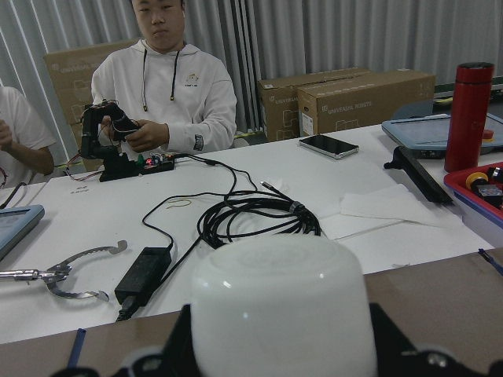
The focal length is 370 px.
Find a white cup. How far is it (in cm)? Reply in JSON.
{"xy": [283, 314], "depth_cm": 10.3}
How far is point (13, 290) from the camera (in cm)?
60.9
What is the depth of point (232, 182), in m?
0.877
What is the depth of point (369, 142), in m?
0.988
